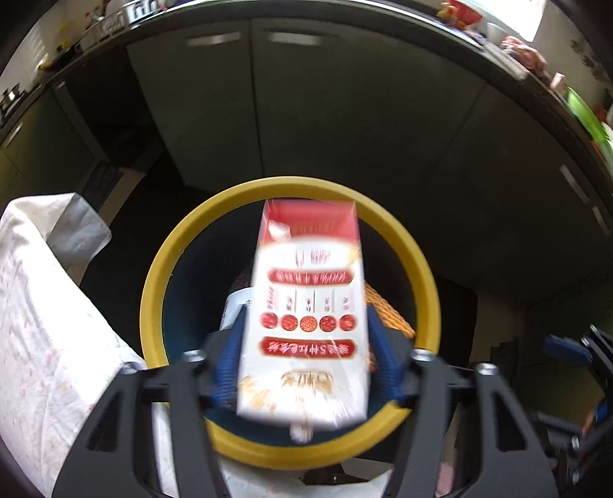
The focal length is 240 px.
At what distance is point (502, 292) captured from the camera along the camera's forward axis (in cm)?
66.8

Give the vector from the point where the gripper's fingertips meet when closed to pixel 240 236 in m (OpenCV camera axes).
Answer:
(-0.059, -0.049, 0.079)

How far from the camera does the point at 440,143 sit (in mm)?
336

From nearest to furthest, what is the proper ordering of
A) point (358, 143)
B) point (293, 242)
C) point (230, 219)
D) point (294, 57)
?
point (293, 242), point (230, 219), point (294, 57), point (358, 143)

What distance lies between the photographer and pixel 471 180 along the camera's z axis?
1.205ft

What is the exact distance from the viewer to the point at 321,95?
351 millimetres

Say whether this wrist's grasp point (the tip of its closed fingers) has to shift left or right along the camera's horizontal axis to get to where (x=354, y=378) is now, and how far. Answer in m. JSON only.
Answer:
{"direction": "right", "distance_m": 0.020}

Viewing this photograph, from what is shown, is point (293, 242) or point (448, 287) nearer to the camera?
point (293, 242)

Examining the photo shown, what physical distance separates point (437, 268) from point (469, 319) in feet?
1.156

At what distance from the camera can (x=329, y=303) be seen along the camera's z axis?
0.332 ft

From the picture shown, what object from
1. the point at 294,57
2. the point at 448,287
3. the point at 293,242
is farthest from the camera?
the point at 448,287

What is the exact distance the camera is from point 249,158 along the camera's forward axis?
0.596 metres

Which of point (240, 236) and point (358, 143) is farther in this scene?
point (358, 143)

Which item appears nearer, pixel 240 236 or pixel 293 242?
pixel 293 242

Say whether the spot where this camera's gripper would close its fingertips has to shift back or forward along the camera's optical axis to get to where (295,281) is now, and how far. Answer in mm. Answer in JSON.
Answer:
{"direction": "back", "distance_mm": 23}

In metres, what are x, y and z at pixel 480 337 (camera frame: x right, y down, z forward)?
(0.780, 0.377, 0.782)

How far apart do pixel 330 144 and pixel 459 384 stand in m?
0.479

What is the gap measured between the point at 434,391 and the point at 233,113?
0.576m

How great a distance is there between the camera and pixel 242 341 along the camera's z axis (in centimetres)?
9.4

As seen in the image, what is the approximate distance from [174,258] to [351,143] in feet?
1.305

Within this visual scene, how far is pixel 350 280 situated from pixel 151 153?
0.989 meters

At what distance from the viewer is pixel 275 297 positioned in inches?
4.08

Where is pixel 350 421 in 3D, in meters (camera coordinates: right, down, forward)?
(0.018, 0.066, 0.074)

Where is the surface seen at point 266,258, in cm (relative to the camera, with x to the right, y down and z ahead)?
(-1.9, 0.3, 11.4)

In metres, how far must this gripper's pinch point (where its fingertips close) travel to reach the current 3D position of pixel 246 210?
0.109

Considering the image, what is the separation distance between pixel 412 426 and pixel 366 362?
40 millimetres

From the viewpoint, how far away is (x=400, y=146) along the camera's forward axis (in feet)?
1.272
